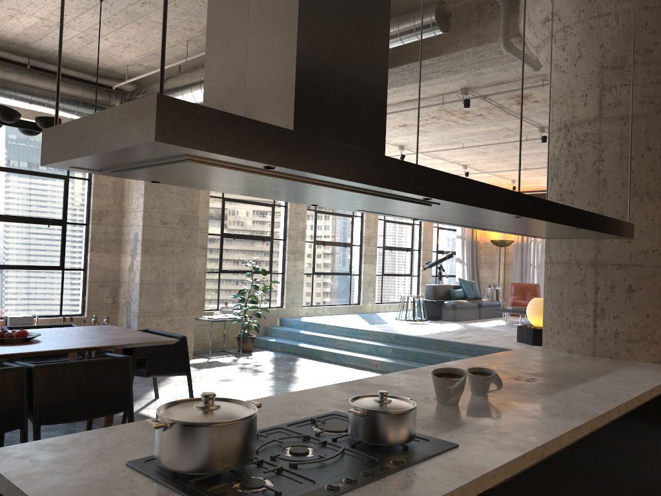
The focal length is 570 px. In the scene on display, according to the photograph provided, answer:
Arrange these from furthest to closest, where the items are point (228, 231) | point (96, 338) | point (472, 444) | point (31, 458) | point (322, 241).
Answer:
point (322, 241) > point (228, 231) > point (96, 338) > point (472, 444) > point (31, 458)

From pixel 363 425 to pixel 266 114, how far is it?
3.02ft

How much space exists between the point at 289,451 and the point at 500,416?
897 millimetres

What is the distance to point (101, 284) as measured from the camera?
8024 mm

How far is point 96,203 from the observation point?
313 inches

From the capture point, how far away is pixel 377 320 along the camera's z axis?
1084 centimetres

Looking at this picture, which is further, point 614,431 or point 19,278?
point 19,278

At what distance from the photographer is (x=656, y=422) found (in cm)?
282

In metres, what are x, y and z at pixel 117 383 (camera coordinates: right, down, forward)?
(-1.56, 0.99, 4.17)

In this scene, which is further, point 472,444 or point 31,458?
point 472,444

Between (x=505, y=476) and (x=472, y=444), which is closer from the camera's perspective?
(x=505, y=476)

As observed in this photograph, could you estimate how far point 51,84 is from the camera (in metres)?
6.79

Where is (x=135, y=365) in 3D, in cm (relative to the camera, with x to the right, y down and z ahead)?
(-174, 105, 509)

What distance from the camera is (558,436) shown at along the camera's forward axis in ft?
6.18

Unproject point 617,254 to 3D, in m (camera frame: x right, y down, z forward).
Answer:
(1.83, 0.04, 3.65)

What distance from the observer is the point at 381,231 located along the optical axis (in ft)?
42.2

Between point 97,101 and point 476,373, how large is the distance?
6374mm

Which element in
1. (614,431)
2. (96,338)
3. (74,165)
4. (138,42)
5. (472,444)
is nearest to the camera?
(74,165)

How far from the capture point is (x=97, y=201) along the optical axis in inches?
314

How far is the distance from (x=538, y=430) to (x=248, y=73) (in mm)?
1484

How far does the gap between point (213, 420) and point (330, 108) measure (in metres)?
0.85

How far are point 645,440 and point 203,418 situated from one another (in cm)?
225

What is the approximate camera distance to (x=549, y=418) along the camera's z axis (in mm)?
2113
